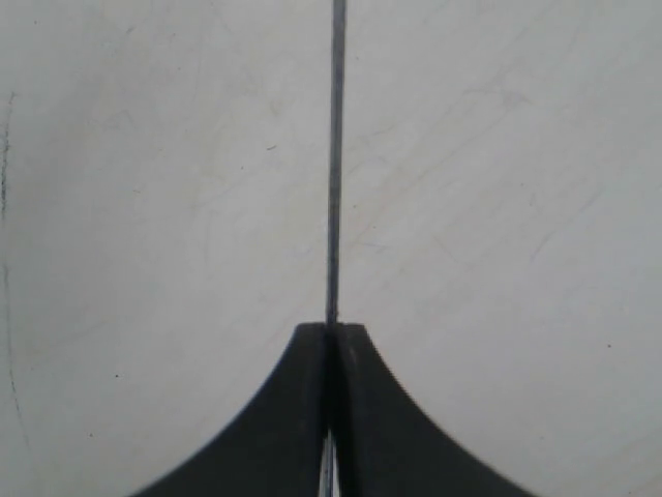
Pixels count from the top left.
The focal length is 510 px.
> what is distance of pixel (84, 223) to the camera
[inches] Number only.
10.1
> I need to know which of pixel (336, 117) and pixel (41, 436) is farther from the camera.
pixel (41, 436)
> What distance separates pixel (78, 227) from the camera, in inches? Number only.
10.2
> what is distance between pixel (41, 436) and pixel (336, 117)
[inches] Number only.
9.8
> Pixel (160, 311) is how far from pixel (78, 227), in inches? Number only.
2.3
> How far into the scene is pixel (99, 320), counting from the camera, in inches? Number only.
10.5
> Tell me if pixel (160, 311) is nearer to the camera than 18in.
Yep.
